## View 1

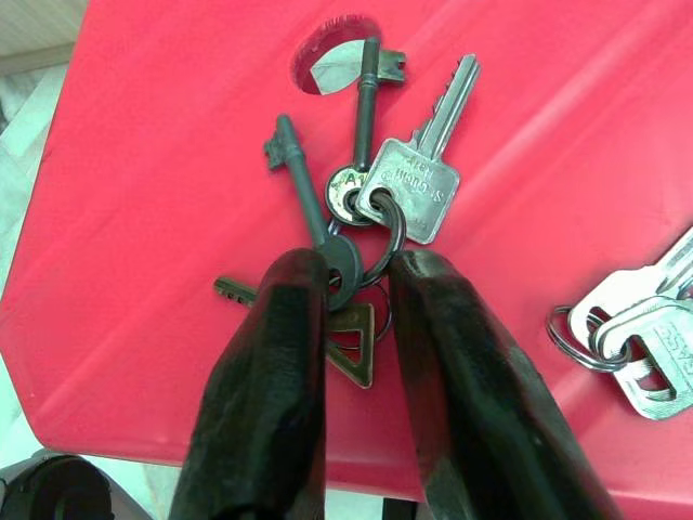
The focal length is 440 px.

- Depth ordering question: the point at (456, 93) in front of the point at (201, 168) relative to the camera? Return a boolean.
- True
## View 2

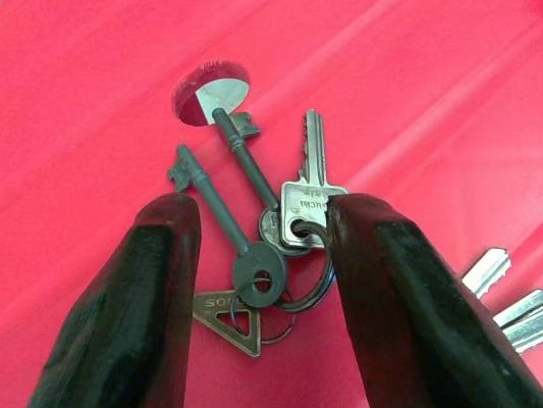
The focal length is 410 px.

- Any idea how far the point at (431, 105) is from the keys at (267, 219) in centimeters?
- Roughly 7.1 cm
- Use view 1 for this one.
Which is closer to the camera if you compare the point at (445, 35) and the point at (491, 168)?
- The point at (491, 168)
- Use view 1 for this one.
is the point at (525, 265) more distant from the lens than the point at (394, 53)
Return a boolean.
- False
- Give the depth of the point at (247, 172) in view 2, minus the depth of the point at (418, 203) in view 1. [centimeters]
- 2.6 cm
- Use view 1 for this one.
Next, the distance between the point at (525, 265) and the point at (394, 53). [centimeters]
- Roughly 7.3 cm
